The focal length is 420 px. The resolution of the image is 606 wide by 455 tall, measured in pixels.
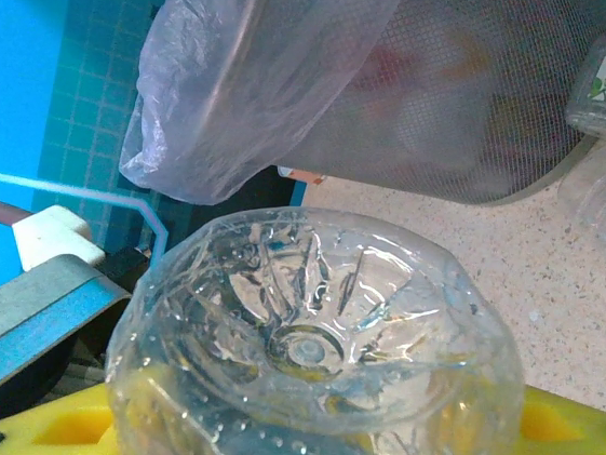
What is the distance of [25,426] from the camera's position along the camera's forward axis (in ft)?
0.208

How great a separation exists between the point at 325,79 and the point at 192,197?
0.116 metres

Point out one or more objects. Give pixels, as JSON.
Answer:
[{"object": "clear bottle", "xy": [311, 343]}]

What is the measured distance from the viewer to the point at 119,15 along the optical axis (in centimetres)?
61.5

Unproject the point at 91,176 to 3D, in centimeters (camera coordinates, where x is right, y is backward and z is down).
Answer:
(-33.0, -65.0, -7.9)

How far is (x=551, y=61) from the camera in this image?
269 millimetres

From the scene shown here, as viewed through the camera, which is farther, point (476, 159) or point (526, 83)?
point (476, 159)

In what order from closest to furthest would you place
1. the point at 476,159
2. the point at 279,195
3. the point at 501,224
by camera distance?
1. the point at 476,159
2. the point at 501,224
3. the point at 279,195

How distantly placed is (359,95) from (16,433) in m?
0.208

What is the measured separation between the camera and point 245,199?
763 millimetres

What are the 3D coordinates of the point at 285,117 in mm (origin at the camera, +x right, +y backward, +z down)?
(-9, -221, -58)

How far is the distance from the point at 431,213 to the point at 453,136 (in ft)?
0.610

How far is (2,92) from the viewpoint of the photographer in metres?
0.577

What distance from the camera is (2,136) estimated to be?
588mm

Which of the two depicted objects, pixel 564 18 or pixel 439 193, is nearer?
pixel 564 18

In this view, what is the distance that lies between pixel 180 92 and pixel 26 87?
0.525m

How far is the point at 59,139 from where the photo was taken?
0.620m

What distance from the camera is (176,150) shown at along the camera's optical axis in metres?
0.228
